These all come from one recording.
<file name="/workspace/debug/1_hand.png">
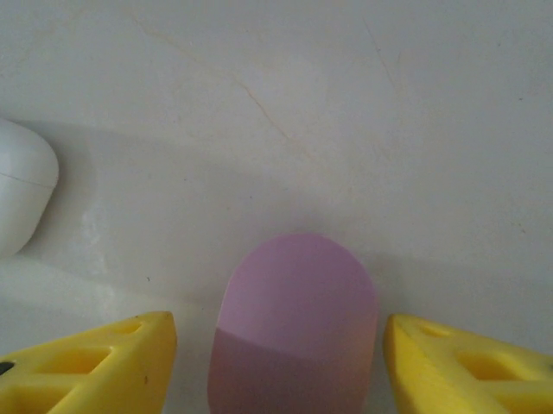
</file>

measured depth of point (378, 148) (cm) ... 11.4
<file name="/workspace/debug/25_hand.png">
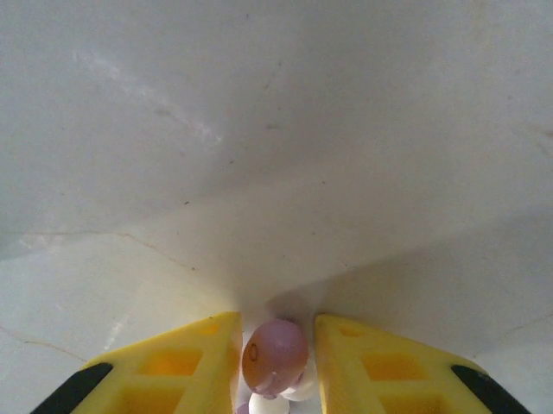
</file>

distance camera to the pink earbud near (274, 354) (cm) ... 7.8
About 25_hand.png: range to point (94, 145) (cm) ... 7.2
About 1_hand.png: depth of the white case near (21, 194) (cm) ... 10.0
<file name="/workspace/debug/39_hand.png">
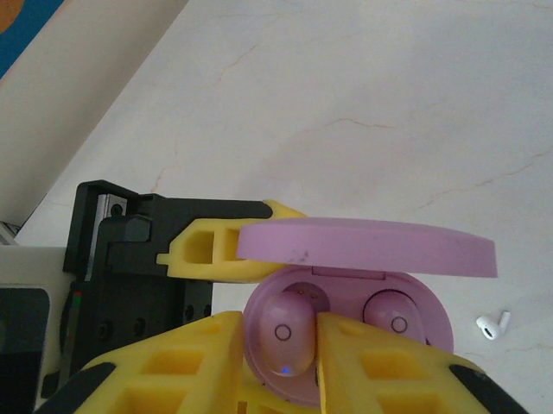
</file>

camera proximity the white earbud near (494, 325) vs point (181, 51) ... white earbud near (494, 325)
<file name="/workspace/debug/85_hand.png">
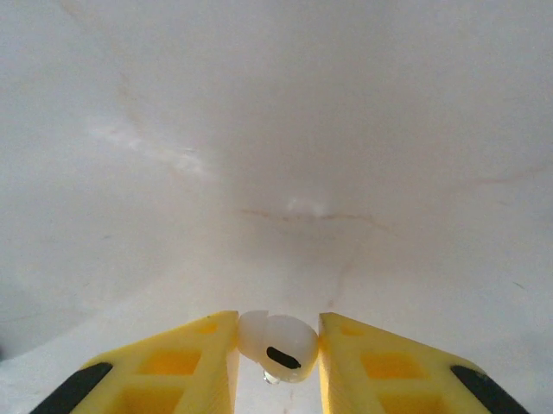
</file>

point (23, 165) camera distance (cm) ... 9.8
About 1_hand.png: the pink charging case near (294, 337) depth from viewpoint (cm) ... 7.2
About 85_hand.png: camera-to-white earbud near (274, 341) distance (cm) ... 8.0
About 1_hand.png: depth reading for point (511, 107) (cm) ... 11.5
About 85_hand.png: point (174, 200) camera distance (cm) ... 9.8
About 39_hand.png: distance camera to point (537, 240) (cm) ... 33.3
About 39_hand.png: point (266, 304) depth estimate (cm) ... 9.0
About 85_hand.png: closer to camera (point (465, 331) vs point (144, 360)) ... point (144, 360)
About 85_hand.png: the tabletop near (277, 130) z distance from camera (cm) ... 8.3
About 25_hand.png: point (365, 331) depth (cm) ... 7.7
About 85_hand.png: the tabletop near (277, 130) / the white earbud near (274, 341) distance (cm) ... 5.1
